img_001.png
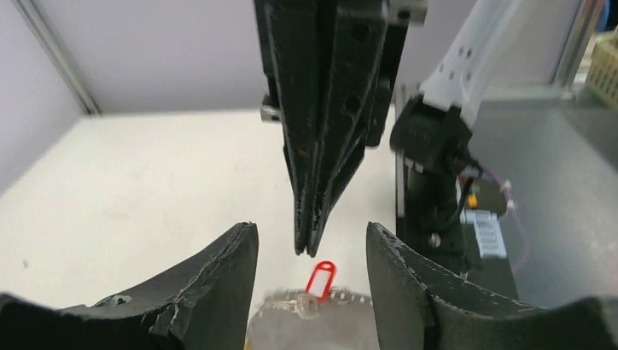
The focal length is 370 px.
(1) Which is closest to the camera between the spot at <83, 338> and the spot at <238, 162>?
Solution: The spot at <83, 338>.
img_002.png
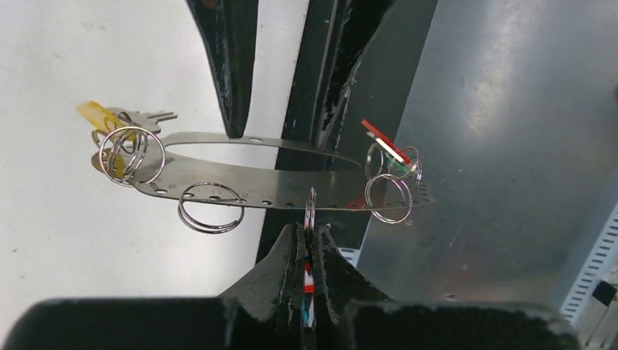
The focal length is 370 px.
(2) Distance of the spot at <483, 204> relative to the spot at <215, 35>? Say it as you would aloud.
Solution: Forty-four centimetres.
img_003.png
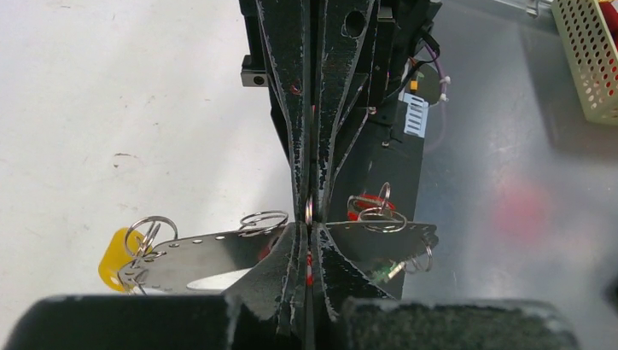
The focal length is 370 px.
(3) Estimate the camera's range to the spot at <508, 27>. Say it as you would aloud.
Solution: Sixty-four centimetres.
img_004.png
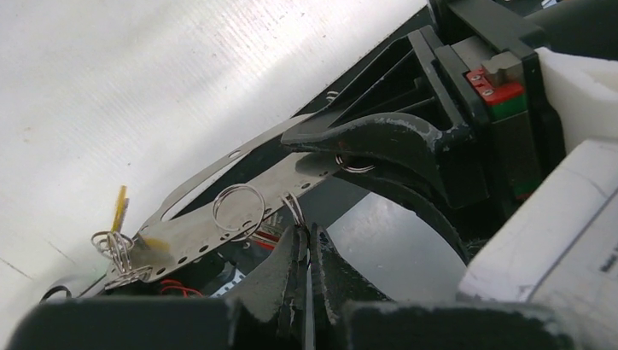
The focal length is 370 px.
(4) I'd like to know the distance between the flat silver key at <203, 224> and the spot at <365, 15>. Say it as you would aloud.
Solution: Twenty-nine centimetres.
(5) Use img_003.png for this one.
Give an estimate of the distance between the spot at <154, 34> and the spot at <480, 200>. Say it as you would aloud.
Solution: Fifty centimetres.
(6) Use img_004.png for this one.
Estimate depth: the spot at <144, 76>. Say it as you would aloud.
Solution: Thirty-four centimetres.
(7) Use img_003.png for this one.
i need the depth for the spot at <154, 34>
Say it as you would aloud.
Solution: Fifty-two centimetres.
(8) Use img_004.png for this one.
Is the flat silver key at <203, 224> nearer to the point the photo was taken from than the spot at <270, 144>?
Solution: Yes.
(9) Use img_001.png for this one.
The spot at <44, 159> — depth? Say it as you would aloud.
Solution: Seventy-three centimetres.
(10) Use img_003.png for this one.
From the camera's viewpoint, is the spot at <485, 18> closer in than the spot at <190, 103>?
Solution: No.
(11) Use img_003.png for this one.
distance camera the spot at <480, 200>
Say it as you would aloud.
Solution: Forty-eight centimetres.
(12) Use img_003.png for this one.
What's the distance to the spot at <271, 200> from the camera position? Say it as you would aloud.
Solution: Forty-four centimetres.
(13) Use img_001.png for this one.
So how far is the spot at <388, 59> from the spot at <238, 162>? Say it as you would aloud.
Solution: Forty-seven centimetres.
